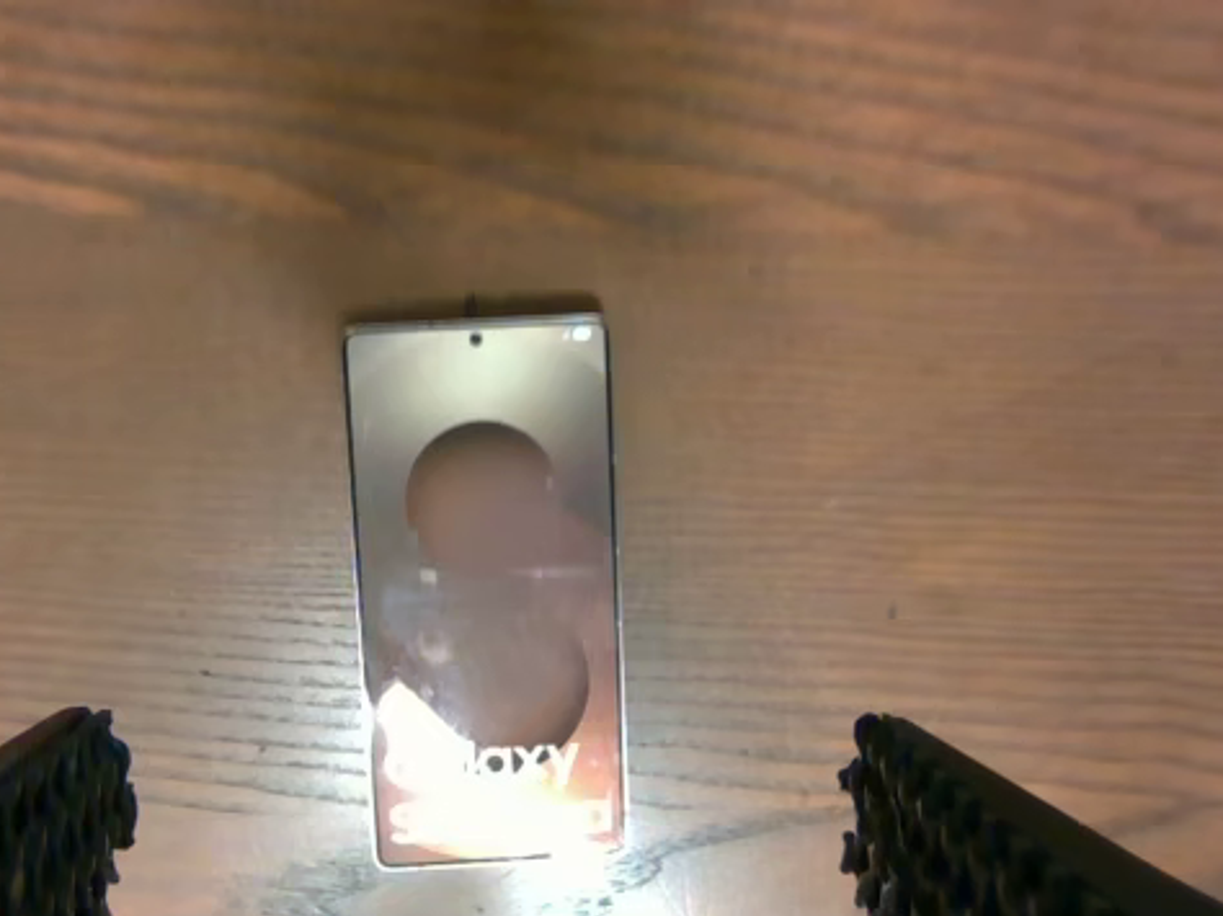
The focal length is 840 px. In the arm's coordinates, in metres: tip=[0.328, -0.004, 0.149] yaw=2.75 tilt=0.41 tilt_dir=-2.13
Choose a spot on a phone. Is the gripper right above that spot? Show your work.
Phone: pixel (476, 390)
Going straight down, the gripper lands at: (465, 552)
Offset right in the image ~ 0.002 m
Offset up in the image ~ 0.047 m
Image right, in the arm's axes = (cos(yaw), sin(yaw)) = (cos(2.75), sin(2.75)) = (-0.924, 0.382)
Image up, in the arm's axes = (-sin(yaw), cos(yaw)) = (-0.382, -0.924)
Move = offset right * image right + offset up * image up = 0.002 * (-0.924, 0.382) + 0.047 * (-0.382, -0.924) = (-0.020, -0.043) m
Target = tip + move = (0.328, -0.004) + (-0.020, -0.043) = (0.308, -0.047) m
Length of the move = sqrt((-0.020)**2 + (-0.043)**2) = 0.047 m
Lined up (within 0.02 m)? 0.047 >= 0.02, so no
